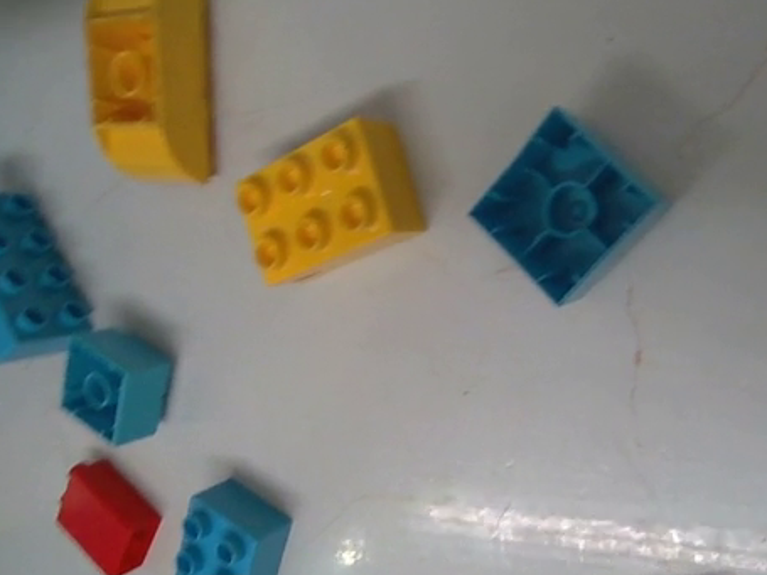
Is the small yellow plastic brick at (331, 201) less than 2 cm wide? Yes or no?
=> No.
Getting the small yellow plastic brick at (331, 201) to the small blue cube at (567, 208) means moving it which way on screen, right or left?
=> right
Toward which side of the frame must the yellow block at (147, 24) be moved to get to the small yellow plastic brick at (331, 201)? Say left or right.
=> right
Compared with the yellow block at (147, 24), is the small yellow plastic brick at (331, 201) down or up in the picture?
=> down
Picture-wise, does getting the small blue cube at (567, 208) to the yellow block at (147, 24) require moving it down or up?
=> up
